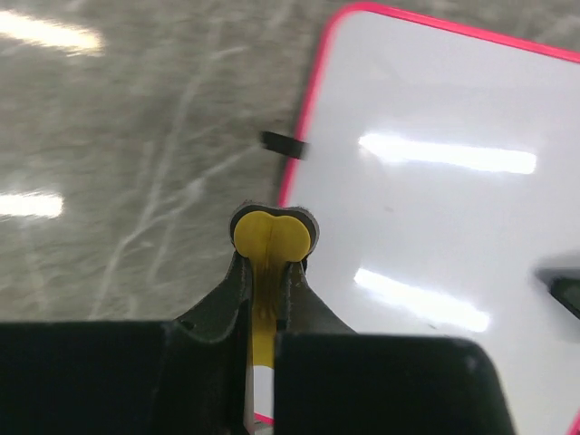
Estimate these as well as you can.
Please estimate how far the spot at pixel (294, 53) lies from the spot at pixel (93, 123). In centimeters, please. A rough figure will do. 15 cm
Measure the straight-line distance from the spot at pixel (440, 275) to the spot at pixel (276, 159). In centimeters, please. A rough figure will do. 16 cm
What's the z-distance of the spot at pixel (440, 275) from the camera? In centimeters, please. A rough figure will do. 27 cm
